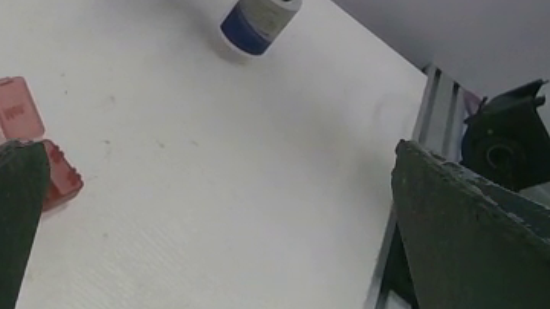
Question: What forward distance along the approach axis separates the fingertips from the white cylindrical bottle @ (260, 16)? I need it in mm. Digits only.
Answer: 297

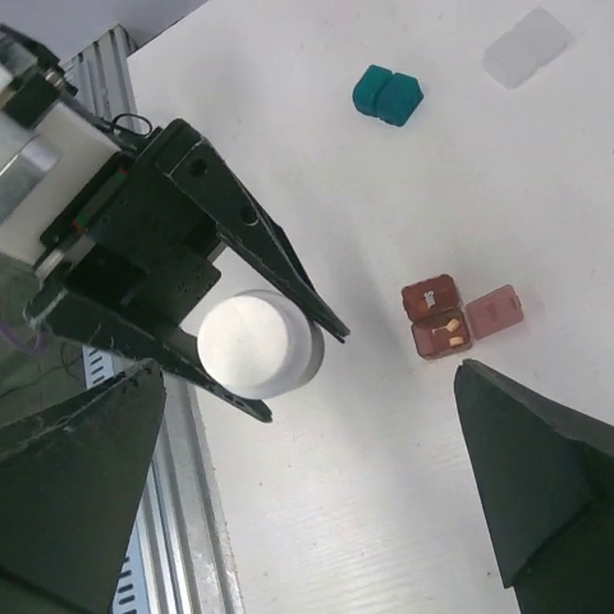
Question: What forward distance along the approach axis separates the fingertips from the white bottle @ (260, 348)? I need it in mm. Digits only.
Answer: 36

